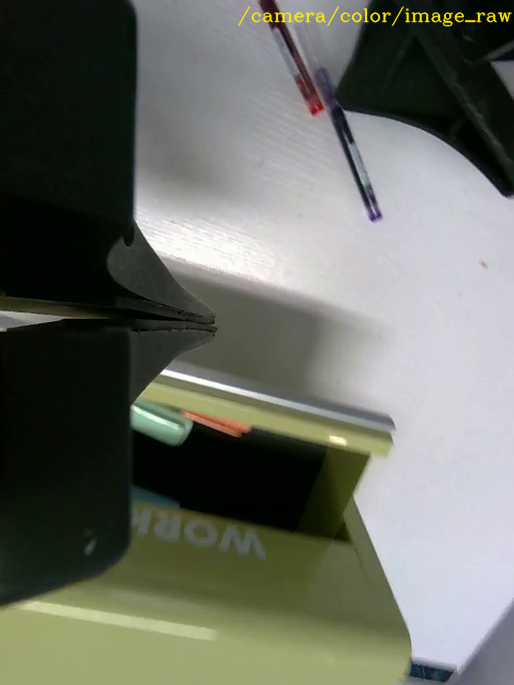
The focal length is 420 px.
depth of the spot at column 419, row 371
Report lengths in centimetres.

37.4

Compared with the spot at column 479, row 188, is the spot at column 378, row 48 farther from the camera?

no

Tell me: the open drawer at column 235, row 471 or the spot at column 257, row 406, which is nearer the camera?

spot at column 257, row 406

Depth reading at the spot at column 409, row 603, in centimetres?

47.8

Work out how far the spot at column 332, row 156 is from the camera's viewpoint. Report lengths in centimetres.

30.7

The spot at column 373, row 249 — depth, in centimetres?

33.3

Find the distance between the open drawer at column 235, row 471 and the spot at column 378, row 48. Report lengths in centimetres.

25.8

